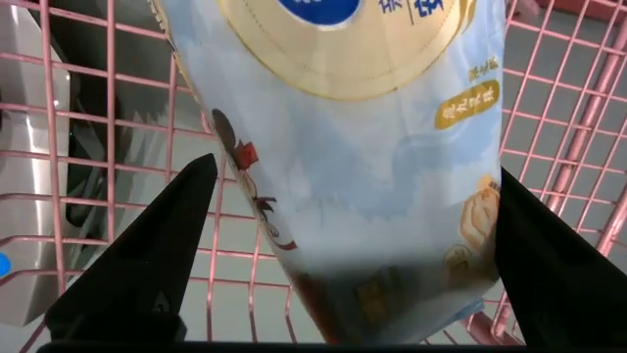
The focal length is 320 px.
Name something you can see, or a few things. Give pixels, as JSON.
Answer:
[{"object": "pink wire cart", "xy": [79, 108]}, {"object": "pale blue pack", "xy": [362, 117]}]

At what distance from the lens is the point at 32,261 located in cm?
56.8

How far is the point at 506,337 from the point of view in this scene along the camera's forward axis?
0.274 m

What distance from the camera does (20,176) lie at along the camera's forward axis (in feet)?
1.700

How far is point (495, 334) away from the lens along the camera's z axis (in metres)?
0.273

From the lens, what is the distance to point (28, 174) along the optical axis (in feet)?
1.706

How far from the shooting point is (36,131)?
19.75 inches

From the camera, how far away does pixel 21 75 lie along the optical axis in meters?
0.472
